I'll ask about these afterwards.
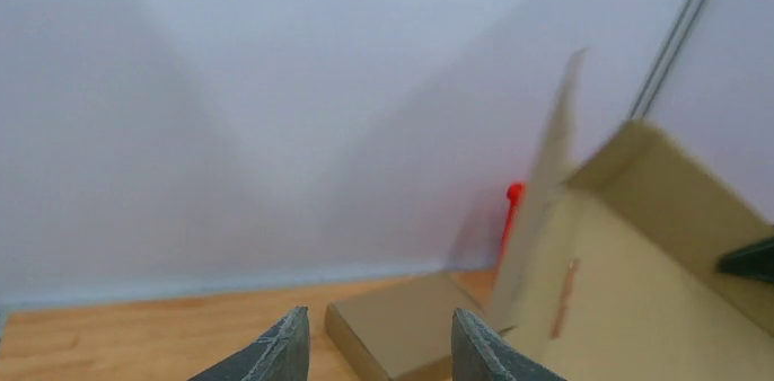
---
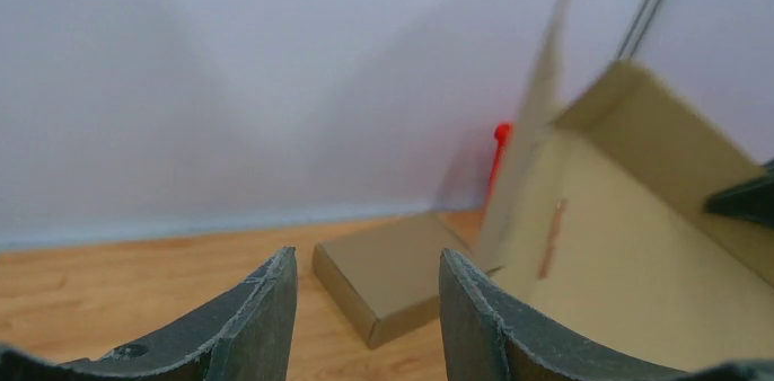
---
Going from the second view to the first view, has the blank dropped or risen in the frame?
dropped
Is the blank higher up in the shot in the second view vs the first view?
yes
